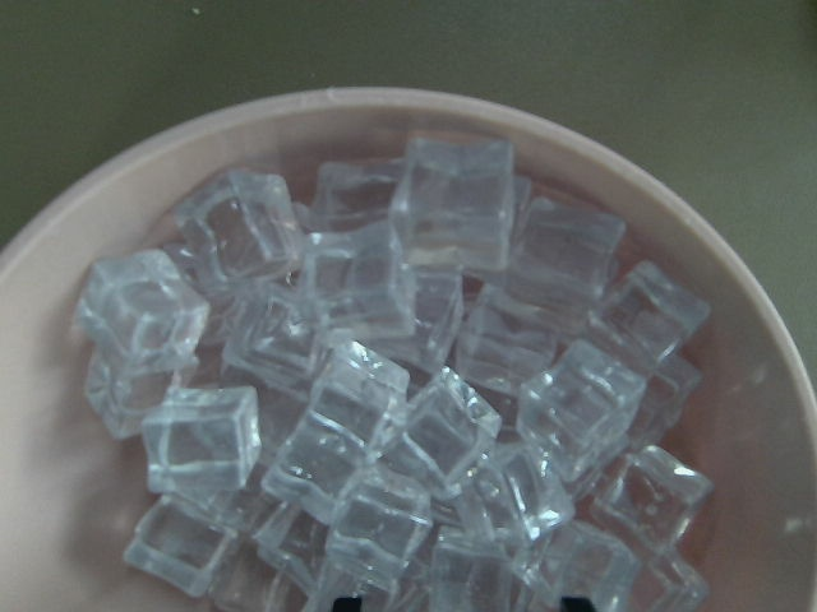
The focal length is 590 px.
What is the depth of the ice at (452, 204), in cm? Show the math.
Physical size ≈ 2.7 cm
Edge pixels: (451, 265), (453, 144)
Apparent size = sqrt((453 - 451)^2 + (265 - 144)^2) = 121 px
Distance = focal length * physical size / apparent size = 590 * 2.7 / 121 = 13.2 cm
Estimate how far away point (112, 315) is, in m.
0.142
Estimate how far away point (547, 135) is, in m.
0.116
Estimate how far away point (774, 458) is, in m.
0.140
